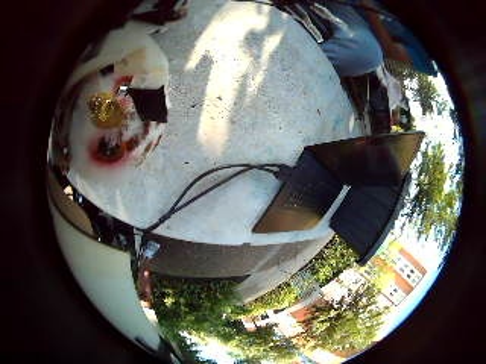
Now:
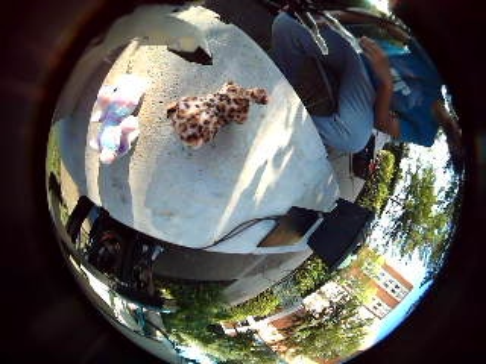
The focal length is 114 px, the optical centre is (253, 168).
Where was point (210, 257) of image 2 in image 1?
[216, 251]
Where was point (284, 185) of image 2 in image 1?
[280, 97]
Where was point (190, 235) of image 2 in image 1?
[126, 200]
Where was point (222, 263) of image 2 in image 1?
[231, 257]
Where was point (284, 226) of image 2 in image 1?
[296, 191]
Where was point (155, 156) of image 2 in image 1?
out of view
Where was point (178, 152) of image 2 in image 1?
out of view
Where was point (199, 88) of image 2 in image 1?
out of view
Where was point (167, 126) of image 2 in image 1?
out of view
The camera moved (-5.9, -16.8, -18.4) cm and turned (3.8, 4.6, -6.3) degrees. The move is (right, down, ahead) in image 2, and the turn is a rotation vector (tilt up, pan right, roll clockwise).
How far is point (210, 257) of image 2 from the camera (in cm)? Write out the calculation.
Match in image 1: (216, 251)
Lens distortion: too large to triangulate
Estimated depth ≈ 110.3 cm
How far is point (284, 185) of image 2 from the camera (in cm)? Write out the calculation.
Match in image 1: (280, 97)
Lens distortion: too large to triangulate
Estimated depth ≈ 37.6 cm
